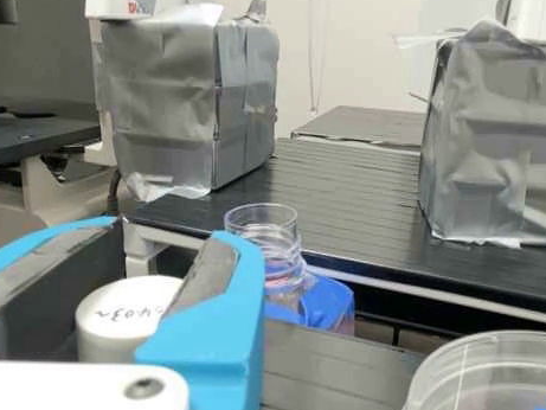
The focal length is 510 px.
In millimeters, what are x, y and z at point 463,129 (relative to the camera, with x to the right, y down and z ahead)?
(106, -42, 280)

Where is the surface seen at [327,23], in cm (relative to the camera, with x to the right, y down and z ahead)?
(11.9, -39.8, 112.1)

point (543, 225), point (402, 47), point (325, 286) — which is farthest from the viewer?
point (402, 47)

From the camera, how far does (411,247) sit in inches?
11.40

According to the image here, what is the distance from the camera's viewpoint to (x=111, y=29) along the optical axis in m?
0.362

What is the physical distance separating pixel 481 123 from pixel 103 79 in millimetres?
262

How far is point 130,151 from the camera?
15.21 inches

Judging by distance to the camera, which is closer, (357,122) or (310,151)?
(310,151)

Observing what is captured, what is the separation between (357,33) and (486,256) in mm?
917

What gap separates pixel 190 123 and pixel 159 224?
8.0 cm

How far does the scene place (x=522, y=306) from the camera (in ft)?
0.784

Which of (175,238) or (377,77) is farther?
(377,77)

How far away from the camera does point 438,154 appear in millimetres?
290

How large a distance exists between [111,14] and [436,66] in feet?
0.692

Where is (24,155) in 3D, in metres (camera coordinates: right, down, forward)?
(-0.183, -0.037, 0.402)

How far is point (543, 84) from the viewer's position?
266 mm

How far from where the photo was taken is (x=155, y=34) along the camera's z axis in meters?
0.348

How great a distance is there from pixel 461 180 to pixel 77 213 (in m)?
0.313

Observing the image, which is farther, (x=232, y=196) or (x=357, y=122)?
(x=357, y=122)

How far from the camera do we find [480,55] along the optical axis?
0.873ft

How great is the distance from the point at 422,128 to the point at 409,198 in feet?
0.965

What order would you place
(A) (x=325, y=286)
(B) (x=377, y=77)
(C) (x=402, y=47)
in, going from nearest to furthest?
(A) (x=325, y=286), (C) (x=402, y=47), (B) (x=377, y=77)

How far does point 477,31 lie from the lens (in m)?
0.262
